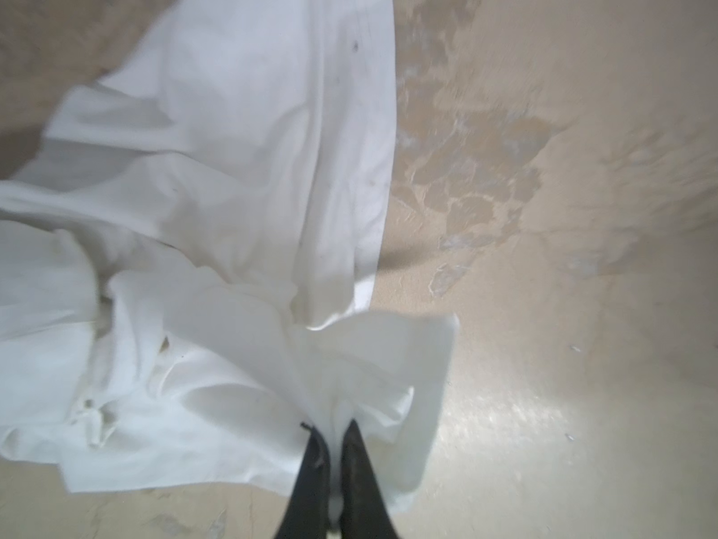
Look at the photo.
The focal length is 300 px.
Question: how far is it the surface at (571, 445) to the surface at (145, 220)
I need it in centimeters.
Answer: ~29.8 cm

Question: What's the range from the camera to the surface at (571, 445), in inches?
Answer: ~8.1 in

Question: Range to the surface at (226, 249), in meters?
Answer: ~0.190 m

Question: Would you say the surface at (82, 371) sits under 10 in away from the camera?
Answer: yes

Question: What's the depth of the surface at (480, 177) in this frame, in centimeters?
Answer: ~19.4 cm

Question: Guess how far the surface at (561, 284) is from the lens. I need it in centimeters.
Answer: ~19.8 cm

